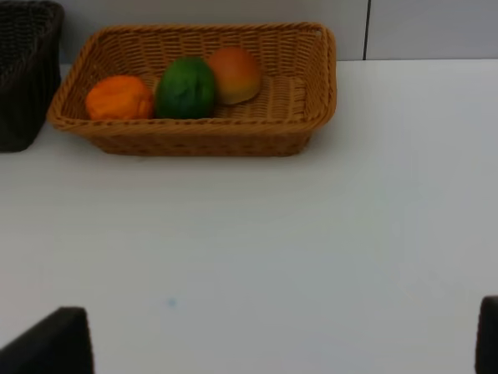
(1) How much reach is still needed along the approach axis to get level with the tan basket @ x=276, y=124? Report lengths in centimetres. Number only.
Solution: 37.1
